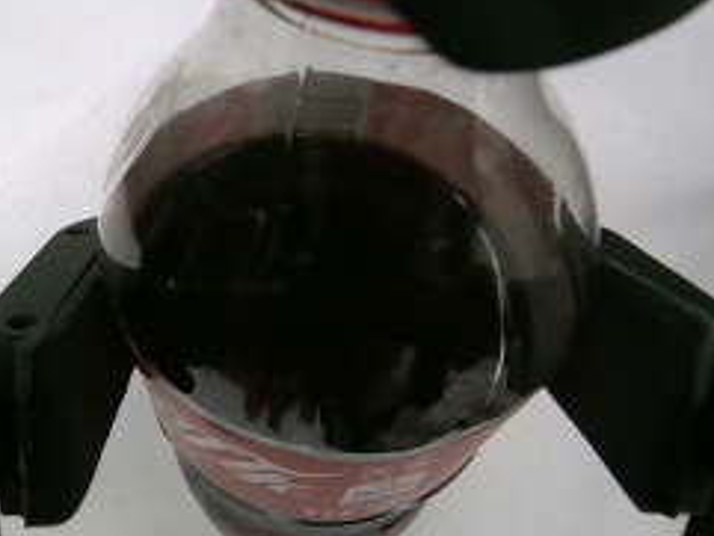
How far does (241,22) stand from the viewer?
2.65 inches

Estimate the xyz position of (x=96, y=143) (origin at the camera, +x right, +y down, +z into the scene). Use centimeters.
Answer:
(-10.9, -5.2, 25.7)

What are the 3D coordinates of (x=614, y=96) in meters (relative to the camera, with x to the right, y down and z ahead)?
(0.122, -0.083, 0.321)

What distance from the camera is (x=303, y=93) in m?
0.068

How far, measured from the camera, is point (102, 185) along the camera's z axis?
0.810 feet

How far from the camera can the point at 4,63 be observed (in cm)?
27.0

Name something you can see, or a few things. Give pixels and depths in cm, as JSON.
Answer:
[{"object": "cola bottle", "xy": [345, 297], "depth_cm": 7.1}]

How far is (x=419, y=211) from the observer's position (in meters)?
0.071

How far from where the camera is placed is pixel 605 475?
0.225 metres

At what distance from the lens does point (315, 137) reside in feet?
0.226

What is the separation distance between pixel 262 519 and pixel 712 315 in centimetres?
7.6

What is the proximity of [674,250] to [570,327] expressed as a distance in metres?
0.216

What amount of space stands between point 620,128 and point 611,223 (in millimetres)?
58

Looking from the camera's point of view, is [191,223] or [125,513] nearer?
[191,223]

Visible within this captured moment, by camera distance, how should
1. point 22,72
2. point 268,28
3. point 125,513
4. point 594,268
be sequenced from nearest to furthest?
point 268,28 < point 594,268 < point 125,513 < point 22,72

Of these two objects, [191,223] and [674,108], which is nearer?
[191,223]

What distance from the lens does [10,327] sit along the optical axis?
0.230 ft
